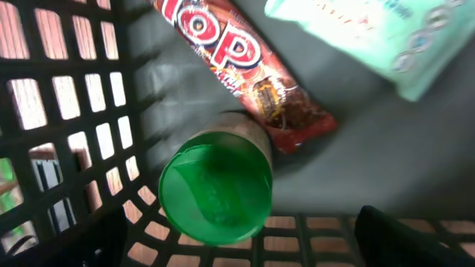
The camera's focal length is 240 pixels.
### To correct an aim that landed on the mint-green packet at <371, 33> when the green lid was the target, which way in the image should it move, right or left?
left

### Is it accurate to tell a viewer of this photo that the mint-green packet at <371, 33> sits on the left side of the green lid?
no

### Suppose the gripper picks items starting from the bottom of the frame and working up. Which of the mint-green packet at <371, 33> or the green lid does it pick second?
the mint-green packet

